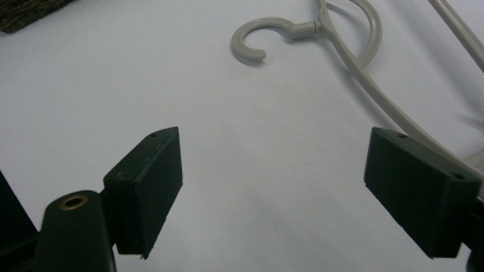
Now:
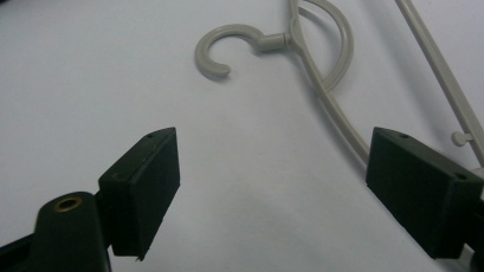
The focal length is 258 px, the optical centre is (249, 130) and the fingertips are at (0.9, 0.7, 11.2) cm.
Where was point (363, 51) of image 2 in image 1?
[392, 36]
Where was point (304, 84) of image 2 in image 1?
[336, 66]
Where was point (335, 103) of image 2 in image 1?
[370, 78]
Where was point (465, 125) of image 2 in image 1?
out of view
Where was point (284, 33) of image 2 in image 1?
[315, 21]
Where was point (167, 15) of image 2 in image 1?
[203, 13]
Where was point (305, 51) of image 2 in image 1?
[336, 34]
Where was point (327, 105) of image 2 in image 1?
[361, 81]
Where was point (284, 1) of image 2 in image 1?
out of view
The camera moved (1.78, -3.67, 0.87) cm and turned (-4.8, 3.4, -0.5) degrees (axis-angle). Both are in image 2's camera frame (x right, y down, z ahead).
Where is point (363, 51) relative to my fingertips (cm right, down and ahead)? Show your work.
Same point in image 1: (392, 36)
Lens distortion: small
Corrected for the turn = (392, 36) rotated by (4.8, -3.4, 0.5) degrees = (378, 15)
Shift in y = 15 − 51 = -36 px
Pixels from centre = 15 − 130 = -115 px
Depth = (focal length × move down − pixels from centre × move ahead) / shift = (258 × (-3.67) − (-115) × 0.87) / (-36) = (-946.86 − (-100.05)) / (-36) = -846.81 / (-36) = 23.5 cm
Right of the camera ≈ 10.5 cm
Down from the camera ≈ -7.3 cm
Offset = (right, down, depth) − fingertips = (10.5, -7.3, 23.5) − (0.9, 0.7, 11.2) = (9.6, -8.0, 12.3) cm
Between the fingers? no
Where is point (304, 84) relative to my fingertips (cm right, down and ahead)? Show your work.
Same point in image 1: (336, 66)
Lens distortion: small
Corrected for the turn = (336, 66) rotated by (4.8, -3.4, 0.5) degrees = (322, 45)
Shift in y = 45 − 84 = -39 px
Pixels from centre = 45 − 130 = -85 px
Depth = (focal length × move down − pixels from centre × move ahead) / shift = (258 × (-3.67) − (-85) × 0.87) / (-39) = (-946.86 − (-73.95)) / (-39) = -872.91 / (-39) = 22.4 cm
Right of the camera = (x − centre x) × depth / focal length = (304 − 249) × 22.4 / 258 = 4.8 cm
Down from the camera = (y − centre y) × depth / focal length = (84 − 130) × 22.4 / 258 = -4.0 cm
Offset = (right, down, depth) − fingertips = (4.8, -4.0, 22.4) − (0.9, 0.7, 11.2) = (3.9, -4.7, 11.2) cm
Between the fingers? no
